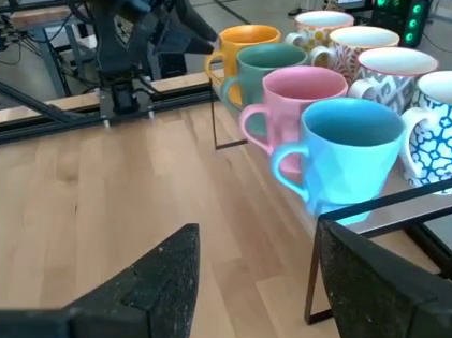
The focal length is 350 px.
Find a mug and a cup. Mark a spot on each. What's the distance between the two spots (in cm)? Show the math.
Mug: at (347, 147), depth ≈ 28.0 cm
Cup: at (296, 86), depth ≈ 39.5 cm
Gap in the image plane ≈ 8.3 cm
Depth gap = 39.5 − 28.0 = 11.5 cm
Total distance = √(gap in the image plane² + depth gap²) = √(8.3² + 11.5²) = 14.2 cm
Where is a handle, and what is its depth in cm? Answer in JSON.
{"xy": [290, 148], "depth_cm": 30.5}
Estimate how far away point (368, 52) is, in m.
0.407
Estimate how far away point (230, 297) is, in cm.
45.4
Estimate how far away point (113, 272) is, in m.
0.498
